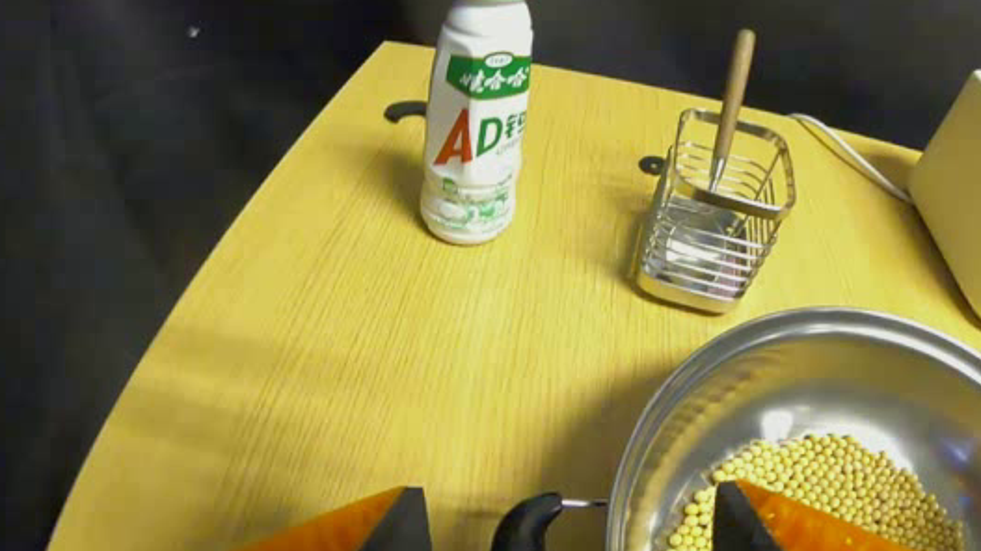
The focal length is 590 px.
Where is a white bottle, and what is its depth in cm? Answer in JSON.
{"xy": [475, 114], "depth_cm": 31.7}
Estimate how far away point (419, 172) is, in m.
0.43
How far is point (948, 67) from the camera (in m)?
0.65
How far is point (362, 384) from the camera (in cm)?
28.3
